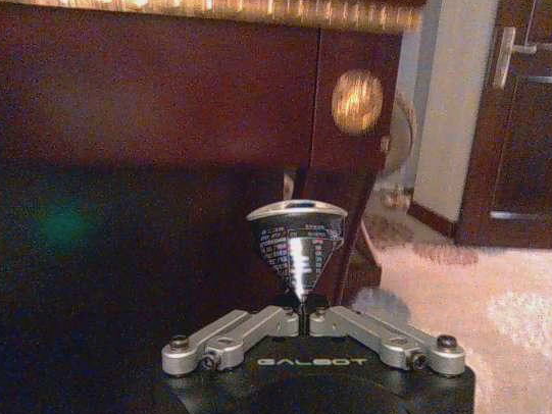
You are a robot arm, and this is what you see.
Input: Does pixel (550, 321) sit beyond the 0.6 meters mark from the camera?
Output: Yes
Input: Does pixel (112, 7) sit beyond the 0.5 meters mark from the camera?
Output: No
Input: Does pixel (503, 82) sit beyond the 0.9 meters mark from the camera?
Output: Yes
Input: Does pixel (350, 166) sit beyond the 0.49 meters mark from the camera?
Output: No
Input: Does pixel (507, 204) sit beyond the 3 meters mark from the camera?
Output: No
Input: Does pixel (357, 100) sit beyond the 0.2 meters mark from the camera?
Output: Yes
